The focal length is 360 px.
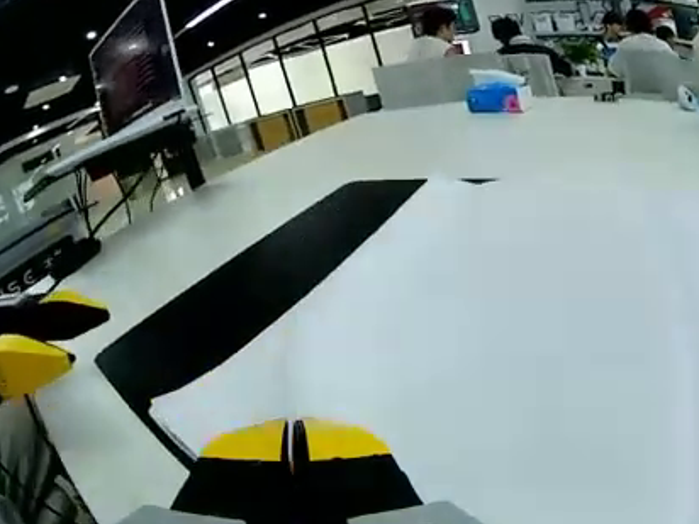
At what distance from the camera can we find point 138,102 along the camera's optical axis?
1.719ft

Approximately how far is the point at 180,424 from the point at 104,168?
526 mm

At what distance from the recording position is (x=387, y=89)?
1.209 metres

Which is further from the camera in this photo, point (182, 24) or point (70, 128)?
point (70, 128)

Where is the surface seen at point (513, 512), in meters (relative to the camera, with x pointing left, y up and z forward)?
(-0.048, -0.066, 0.072)

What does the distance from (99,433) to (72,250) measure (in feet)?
1.391

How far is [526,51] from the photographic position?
5.626 feet

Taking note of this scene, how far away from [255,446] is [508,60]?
2291 millimetres

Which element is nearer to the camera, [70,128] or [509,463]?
[509,463]

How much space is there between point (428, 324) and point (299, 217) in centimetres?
21.2

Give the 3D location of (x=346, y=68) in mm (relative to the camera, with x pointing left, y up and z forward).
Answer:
(-55, 3129, 5202)

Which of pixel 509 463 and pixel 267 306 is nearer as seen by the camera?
pixel 509 463

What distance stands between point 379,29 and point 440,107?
505.5cm

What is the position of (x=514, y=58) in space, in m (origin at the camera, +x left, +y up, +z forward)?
(-1.021, 1.177, 1.696)

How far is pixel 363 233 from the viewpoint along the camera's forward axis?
27.0cm

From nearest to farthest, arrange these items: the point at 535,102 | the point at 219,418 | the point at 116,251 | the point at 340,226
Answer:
1. the point at 219,418
2. the point at 340,226
3. the point at 116,251
4. the point at 535,102

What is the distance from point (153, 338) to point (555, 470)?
222 millimetres

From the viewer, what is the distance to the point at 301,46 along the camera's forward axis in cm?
503.4

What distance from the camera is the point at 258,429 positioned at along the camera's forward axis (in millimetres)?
98

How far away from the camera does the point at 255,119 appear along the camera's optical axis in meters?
5.448

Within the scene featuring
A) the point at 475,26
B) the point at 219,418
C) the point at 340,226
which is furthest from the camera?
the point at 475,26

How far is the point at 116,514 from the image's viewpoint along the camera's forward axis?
0.289 feet

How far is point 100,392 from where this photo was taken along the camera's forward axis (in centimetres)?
15.7
